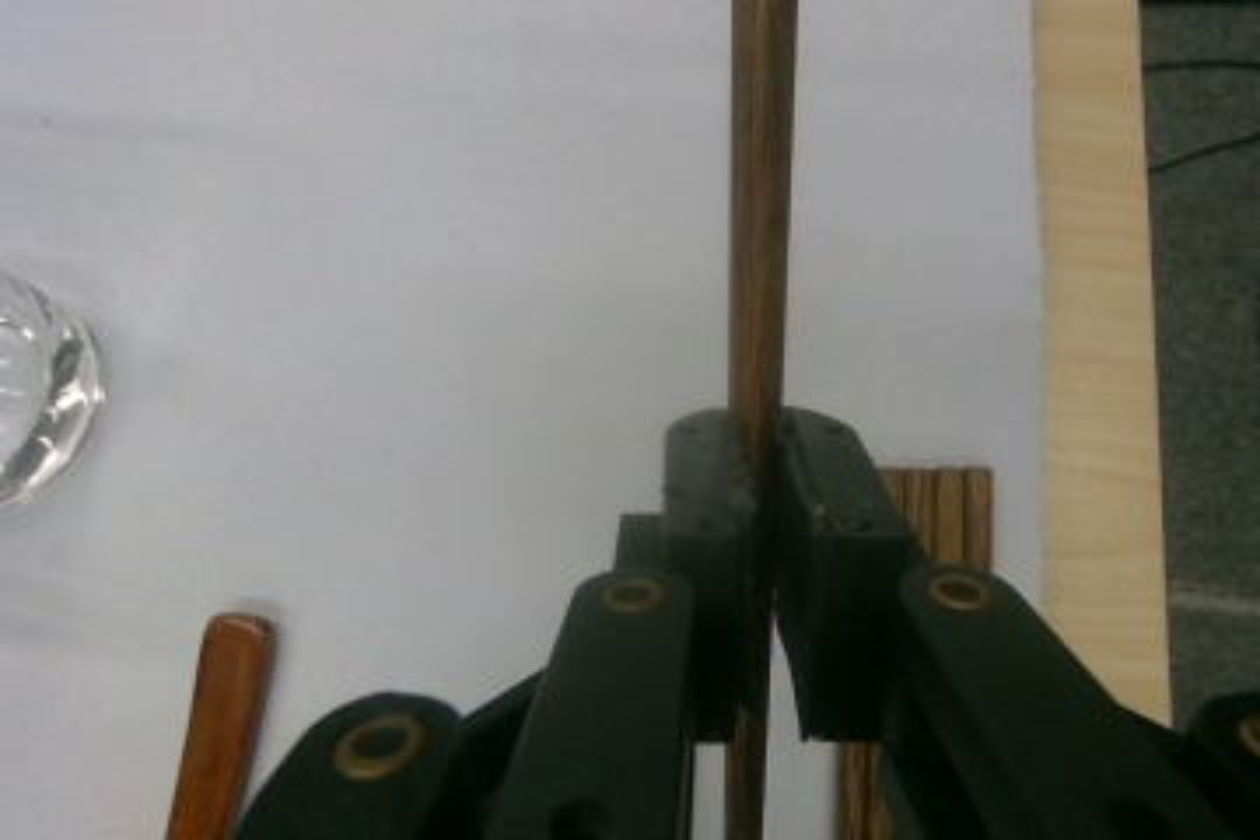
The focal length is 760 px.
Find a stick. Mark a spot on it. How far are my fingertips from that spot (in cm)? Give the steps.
Where the fingertips would meet: pixel (746, 466), depth ~ 11.2 cm
Stick: pixel (236, 663), depth ~ 17.8 cm
Ahead = object depth - fingertip depth = 17.8 - 11.2 = 6.6 cm
Right of the fingertips ~ -11.5 cm
Down from the fingertips ~ 5.0 cm
Straight-line distance = sqrt(ahead**2 + right**2 + down**2) = sqrt(6.6**2 + (-11.5)**2 + 5.0**2) = 14.2 cm
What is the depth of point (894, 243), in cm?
20.7
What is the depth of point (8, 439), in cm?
17.7
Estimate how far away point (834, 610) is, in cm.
7.6
